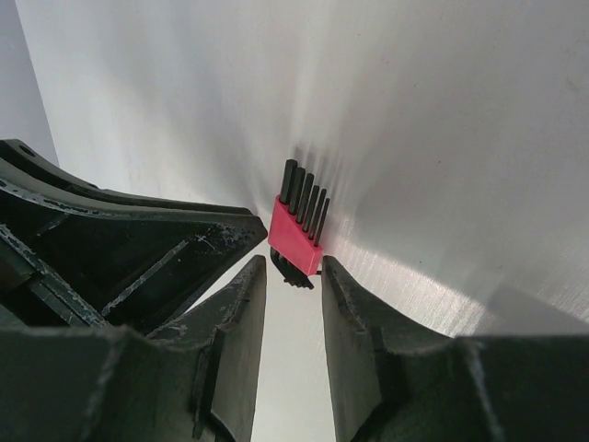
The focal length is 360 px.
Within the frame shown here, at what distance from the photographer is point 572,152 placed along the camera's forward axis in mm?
91

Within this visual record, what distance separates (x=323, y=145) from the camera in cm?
14.6

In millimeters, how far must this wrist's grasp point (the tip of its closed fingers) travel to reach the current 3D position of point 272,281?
61

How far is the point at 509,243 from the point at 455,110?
0.144ft

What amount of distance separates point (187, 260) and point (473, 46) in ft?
0.443

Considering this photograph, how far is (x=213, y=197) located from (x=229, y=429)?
6.27 inches

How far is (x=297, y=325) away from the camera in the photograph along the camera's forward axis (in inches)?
8.08

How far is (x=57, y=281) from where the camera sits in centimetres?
13.3

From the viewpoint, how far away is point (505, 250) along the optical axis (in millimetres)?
112

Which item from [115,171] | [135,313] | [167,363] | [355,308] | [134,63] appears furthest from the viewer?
[115,171]

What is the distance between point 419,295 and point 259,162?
9.5 cm

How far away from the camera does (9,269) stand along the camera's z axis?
0.126m

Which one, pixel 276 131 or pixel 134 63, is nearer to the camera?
pixel 276 131

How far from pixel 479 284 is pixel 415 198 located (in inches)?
1.43

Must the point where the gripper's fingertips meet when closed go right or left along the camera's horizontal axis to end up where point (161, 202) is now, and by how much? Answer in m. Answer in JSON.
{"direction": "left", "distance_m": 0.063}

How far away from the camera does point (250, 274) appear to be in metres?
0.115

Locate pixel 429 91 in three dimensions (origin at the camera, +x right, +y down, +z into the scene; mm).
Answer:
(41, -40, 110)

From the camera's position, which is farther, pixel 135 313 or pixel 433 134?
pixel 135 313

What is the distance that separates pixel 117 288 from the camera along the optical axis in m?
0.152

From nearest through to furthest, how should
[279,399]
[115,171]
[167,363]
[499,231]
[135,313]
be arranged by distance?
[167,363] → [499,231] → [135,313] → [279,399] → [115,171]

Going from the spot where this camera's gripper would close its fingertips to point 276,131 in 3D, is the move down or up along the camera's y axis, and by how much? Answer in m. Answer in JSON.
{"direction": "up", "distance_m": 0.057}

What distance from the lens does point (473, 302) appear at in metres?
0.125

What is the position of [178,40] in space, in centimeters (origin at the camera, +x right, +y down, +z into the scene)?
(-6.3, -9.4, 18.7)

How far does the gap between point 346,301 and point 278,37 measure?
0.352ft

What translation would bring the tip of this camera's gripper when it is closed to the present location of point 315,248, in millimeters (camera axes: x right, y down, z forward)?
(10, -5, 12)

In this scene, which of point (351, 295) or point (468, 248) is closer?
point (351, 295)

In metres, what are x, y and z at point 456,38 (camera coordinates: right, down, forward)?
(0.045, -0.051, 0.100)
